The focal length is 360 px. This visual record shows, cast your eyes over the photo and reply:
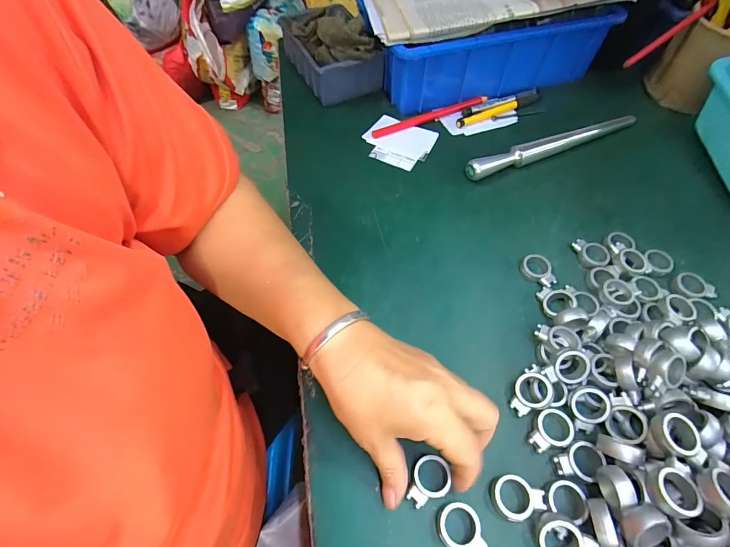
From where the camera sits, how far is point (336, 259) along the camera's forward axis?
0.357 meters

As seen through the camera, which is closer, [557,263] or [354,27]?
[557,263]

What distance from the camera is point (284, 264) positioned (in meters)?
0.255

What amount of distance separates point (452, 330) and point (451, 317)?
13mm

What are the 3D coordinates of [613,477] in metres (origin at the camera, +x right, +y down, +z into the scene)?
(0.158, 0.129, 0.231)

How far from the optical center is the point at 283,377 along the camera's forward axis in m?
0.491

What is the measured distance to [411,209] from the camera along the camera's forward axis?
38.3cm

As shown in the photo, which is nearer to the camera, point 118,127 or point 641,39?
point 118,127

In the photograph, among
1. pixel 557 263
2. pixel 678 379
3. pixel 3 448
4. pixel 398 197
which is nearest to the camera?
pixel 3 448

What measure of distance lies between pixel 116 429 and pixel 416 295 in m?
0.243

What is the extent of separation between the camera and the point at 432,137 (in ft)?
1.465

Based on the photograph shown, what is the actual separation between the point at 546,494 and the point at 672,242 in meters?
0.278

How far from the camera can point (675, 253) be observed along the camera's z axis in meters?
0.354

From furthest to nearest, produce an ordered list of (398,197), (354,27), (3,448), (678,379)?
(354,27) > (398,197) > (678,379) > (3,448)

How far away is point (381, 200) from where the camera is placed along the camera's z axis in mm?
391

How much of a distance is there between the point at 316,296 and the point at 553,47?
43.5 cm

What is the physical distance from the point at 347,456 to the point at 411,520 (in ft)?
0.192

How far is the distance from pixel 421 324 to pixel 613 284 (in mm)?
172

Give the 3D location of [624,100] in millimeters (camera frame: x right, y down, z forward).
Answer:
(330, -220, 462)

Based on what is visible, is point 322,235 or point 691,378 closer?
point 691,378

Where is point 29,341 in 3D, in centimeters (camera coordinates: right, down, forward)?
(-12.3, 2.5, 13.3)

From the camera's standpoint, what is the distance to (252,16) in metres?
1.628

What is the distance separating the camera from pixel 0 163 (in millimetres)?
124
